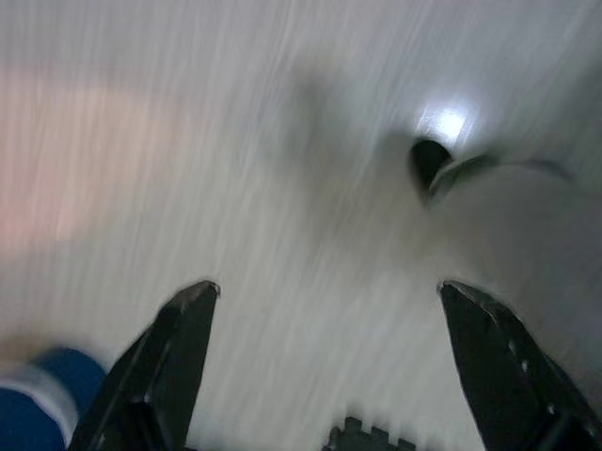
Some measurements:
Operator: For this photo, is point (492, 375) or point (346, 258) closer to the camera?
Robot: Point (492, 375).
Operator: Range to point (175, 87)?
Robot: 61.2 cm.
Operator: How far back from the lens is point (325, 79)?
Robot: 57.5 cm.
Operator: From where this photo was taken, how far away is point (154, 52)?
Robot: 60.0 cm.
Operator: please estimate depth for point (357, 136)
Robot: 58.9 cm.
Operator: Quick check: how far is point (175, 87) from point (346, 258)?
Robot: 39.2 cm.
